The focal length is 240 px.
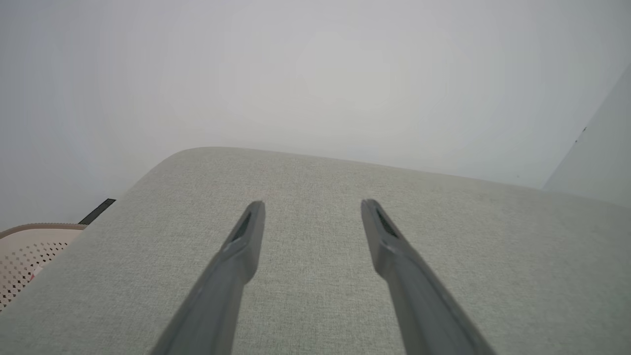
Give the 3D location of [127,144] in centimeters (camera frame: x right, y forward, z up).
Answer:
(-53.5, 69.6, 7.1)

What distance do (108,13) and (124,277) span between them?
60.8cm

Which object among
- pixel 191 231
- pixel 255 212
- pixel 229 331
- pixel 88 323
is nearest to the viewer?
pixel 229 331

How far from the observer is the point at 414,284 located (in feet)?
0.21

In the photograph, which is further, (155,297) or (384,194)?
(384,194)

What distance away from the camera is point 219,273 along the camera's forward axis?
70 mm

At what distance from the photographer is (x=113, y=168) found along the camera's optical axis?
73.9 cm

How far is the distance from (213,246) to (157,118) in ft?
1.78

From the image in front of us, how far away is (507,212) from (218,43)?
0.66 m

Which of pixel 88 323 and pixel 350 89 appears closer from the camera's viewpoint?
pixel 88 323

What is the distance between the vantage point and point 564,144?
656mm

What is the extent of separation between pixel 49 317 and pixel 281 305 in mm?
203

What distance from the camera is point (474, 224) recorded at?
1.109ft

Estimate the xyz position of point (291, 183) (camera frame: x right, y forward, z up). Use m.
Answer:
(-0.032, 0.392, -0.023)

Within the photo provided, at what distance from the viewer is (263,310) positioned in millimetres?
211

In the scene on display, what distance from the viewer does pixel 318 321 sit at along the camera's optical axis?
207mm

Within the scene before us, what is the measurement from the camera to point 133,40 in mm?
555
